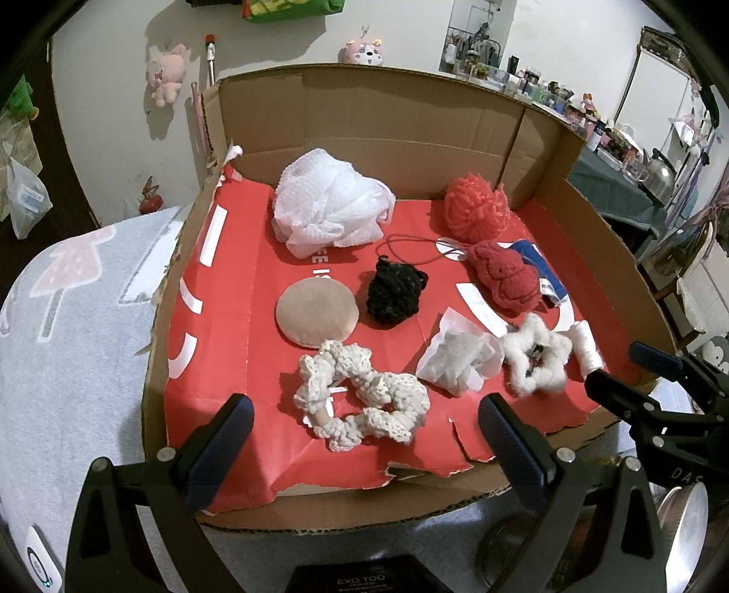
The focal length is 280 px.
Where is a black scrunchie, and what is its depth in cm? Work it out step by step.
Location: (393, 292)
Edge pixels: (384, 327), (405, 263)
Apparent span = √((405 − 384)² + (327 − 263)²) = 67 px
True span ≈ 4.3 cm
Depth = focal length × true span / apparent span = 280 × 4.3 / 67 = 18.0 cm
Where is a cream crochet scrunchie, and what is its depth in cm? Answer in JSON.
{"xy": [359, 397], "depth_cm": 15.3}
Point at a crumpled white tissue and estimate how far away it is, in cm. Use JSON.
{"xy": [460, 360], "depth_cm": 16.0}
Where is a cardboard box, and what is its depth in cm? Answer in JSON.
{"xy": [401, 114], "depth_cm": 19.7}
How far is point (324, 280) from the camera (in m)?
0.194
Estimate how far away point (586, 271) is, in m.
0.228
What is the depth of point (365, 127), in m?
0.204
